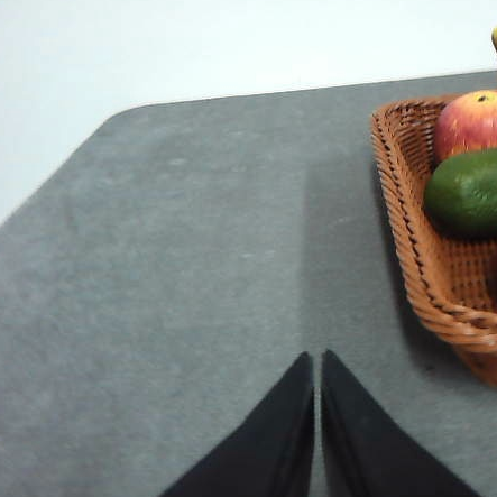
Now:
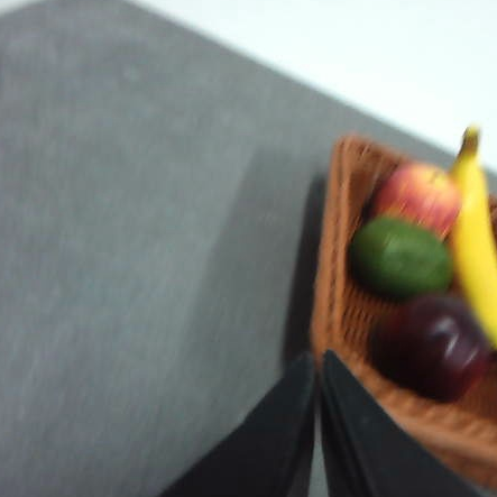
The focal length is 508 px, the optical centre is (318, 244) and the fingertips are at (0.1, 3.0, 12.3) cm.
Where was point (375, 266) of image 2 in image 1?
[458, 209]
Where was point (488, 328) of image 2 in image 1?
out of view
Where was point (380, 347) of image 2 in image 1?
out of view
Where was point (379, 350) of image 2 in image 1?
out of view
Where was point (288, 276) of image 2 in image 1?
[381, 264]
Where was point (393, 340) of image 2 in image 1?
out of view
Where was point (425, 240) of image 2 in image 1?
out of view
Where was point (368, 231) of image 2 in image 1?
[436, 181]
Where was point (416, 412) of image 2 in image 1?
out of view
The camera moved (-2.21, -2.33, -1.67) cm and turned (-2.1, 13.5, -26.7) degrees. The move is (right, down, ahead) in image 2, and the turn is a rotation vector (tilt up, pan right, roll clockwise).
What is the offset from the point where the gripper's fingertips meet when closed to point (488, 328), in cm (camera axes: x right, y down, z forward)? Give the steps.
In image 1: out of view, so can't triangulate
Depth ≈ 34.8 cm
Right of the camera = (x − centre x) × depth ÷ focal length = (488 − 318) × 34.8 ÷ 508 = 11.6 cm
Down from the camera = (y − centre y) × depth ÷ focal length = (328 − 244) × 34.8 ÷ 508 = 5.8 cm
Offset = (right, down, depth) − fingertips = (11.6, 5.8, 34.8) − (0.1, 3.0, 12.3) = (11.5, 2.8, 22.5) cm
Is that point where the fingertips would close? no
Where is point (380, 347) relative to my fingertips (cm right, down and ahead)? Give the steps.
In image 1: out of view, so can't triangulate
Depth ≈ 31.0 cm
Right of the camera = (x − centre x) × depth ÷ focal length = (380 − 318) × 31.0 ÷ 508 = 3.8 cm
Down from the camera = (y − centre y) × depth ÷ focal length = (347 − 244) × 31.0 ÷ 508 = 6.3 cm
Offset = (right, down, depth) − fingertips = (3.8, 6.3, 31.0) − (0.1, 3.0, 12.3) = (3.7, 3.3, 18.7) cm
Is that point where the fingertips would close? no
